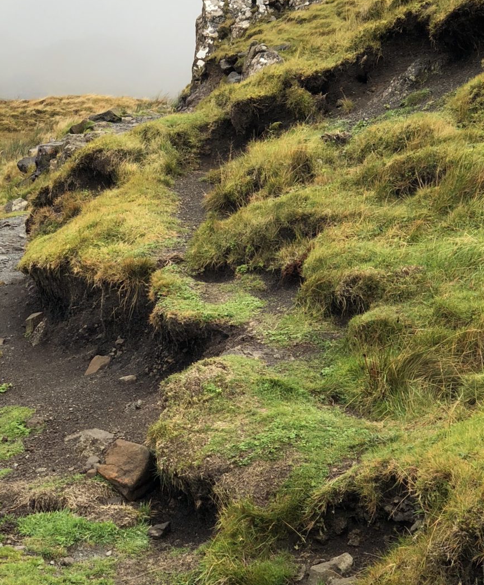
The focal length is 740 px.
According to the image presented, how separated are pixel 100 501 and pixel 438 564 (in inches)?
151

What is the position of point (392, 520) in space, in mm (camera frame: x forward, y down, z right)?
(6009, 1761, 1157)

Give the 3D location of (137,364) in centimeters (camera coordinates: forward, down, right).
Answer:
(1075, 104, -153)

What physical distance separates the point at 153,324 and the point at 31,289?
6.09 meters

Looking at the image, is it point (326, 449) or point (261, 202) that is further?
point (261, 202)

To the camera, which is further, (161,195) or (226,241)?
(161,195)

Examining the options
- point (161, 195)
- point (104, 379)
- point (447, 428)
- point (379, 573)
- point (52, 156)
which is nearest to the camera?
point (379, 573)

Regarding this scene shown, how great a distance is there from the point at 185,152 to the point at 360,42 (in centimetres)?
473

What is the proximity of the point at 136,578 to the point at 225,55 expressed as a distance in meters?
19.6

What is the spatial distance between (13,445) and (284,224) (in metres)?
5.04

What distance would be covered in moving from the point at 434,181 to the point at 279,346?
371 cm

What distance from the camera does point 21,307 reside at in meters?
15.2

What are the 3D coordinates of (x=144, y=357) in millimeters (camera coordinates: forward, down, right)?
(10775, 948, -1431)

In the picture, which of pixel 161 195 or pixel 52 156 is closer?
pixel 161 195

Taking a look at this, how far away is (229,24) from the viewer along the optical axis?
26.9 m

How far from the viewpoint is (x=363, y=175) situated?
38.7ft

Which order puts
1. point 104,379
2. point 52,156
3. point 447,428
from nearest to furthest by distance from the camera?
point 447,428 → point 104,379 → point 52,156

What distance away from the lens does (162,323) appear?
1032cm

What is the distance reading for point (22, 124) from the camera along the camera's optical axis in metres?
50.3

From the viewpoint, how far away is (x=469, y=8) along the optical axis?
47.1 feet

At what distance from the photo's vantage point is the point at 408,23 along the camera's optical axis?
1595 centimetres

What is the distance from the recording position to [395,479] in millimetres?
6102

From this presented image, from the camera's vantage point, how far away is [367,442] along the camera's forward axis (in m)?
6.73
